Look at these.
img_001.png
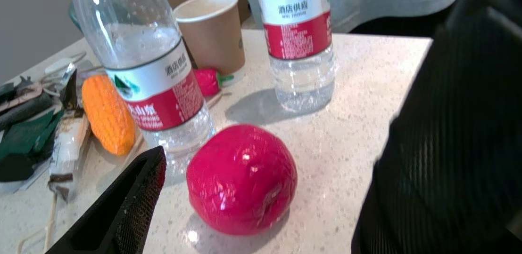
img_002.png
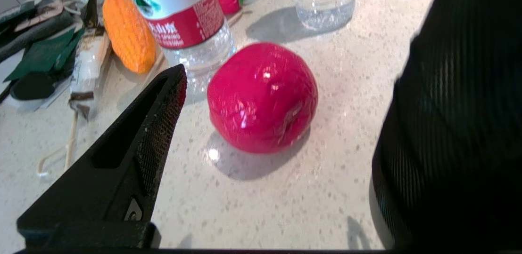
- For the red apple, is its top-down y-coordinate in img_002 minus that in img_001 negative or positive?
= negative
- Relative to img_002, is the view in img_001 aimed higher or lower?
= higher
